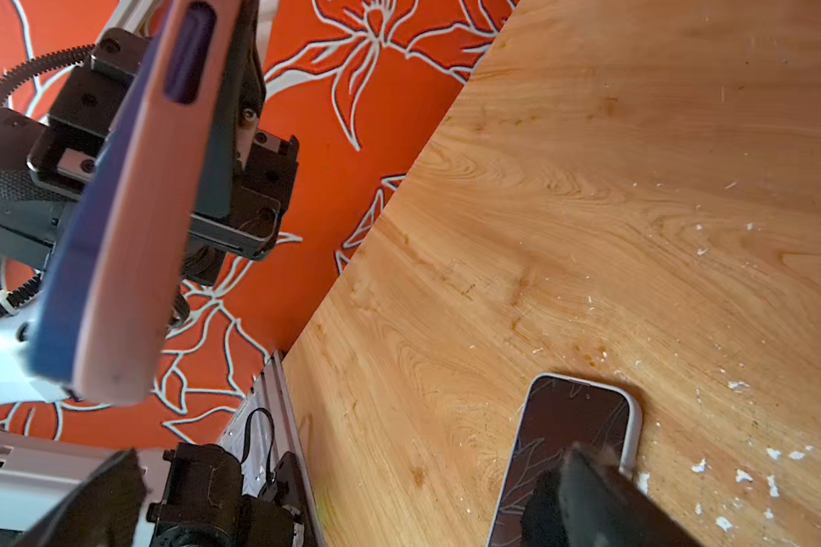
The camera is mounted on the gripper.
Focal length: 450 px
closest to claw, the smaller phone or the pink phone case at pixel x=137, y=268:
The pink phone case
